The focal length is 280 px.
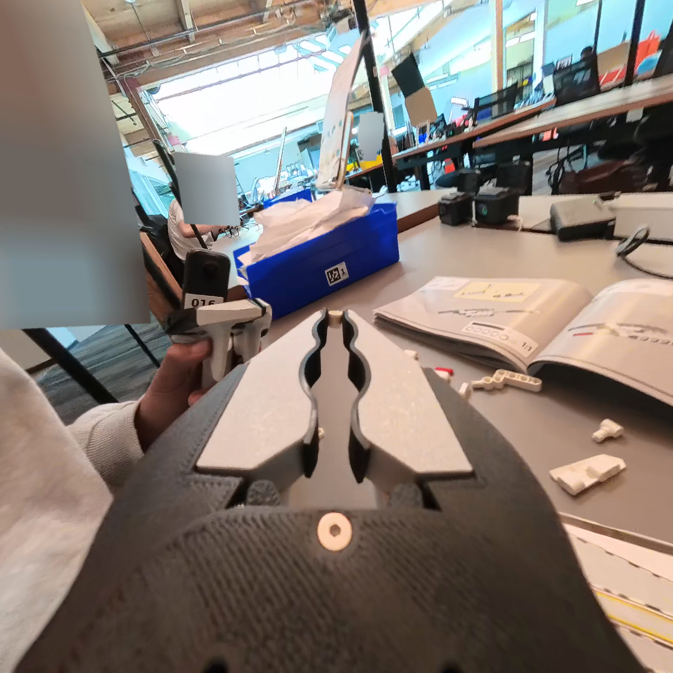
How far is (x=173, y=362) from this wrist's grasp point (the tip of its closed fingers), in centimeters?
16.5

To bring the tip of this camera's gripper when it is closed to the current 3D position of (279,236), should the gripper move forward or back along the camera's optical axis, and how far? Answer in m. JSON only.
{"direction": "forward", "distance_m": 0.320}

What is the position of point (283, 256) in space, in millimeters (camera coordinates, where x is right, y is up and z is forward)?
(-82, 125, 437)

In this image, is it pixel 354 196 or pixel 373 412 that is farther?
pixel 354 196

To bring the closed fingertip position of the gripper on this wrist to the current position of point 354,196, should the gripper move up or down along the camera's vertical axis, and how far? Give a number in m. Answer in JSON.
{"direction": "up", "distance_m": 0.213}

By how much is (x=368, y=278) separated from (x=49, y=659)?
50.5 cm

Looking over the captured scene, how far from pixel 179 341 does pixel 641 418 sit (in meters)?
0.354

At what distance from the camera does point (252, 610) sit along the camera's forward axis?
0.135ft

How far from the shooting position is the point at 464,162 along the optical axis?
304.7 cm

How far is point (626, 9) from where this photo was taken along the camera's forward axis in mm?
3653

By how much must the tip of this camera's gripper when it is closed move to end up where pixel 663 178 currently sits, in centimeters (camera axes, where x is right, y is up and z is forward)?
(175.7, 83.6, 136.5)

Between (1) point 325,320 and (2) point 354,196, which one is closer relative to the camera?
(1) point 325,320

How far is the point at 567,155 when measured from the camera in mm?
3207

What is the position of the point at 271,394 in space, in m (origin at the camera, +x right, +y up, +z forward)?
(-0.019, -0.017, 0.083)

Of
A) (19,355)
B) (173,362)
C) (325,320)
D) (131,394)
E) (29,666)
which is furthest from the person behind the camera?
(19,355)

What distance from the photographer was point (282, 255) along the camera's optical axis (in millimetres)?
435

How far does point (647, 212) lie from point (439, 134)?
284.7 cm

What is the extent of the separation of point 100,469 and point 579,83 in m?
4.489

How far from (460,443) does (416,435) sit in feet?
0.035

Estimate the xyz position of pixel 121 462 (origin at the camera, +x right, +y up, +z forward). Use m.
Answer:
(-0.194, -0.114, 0.255)

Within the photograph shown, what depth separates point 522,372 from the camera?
0.740ft

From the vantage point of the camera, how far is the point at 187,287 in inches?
11.85

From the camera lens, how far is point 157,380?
251 millimetres

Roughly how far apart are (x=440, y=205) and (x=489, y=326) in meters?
0.480

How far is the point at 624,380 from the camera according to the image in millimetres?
172

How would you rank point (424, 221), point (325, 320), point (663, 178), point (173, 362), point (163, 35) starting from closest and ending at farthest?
point (325, 320)
point (173, 362)
point (424, 221)
point (663, 178)
point (163, 35)

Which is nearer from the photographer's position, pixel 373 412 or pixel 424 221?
pixel 373 412
